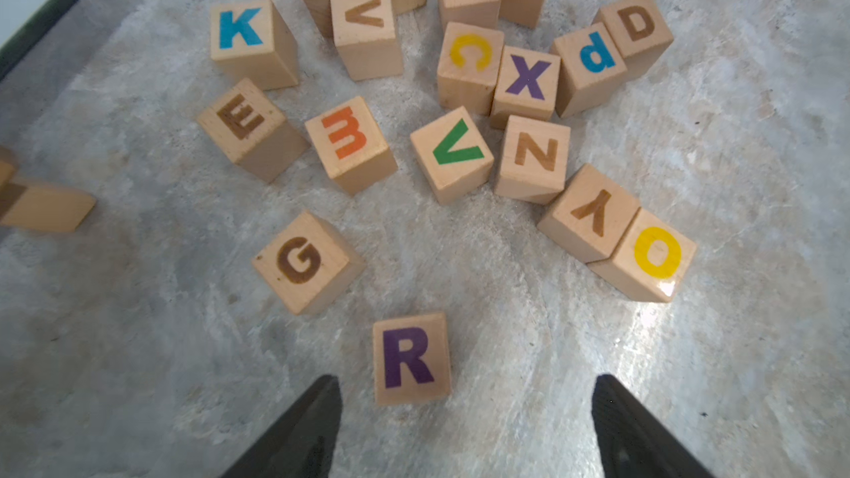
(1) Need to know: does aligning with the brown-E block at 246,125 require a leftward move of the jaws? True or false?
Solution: True.
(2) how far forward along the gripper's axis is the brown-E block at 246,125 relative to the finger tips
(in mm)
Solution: 89mm.
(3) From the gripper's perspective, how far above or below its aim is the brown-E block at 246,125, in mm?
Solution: Up: 45mm.
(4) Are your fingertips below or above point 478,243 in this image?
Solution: Below.
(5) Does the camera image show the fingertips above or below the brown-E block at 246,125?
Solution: Below.
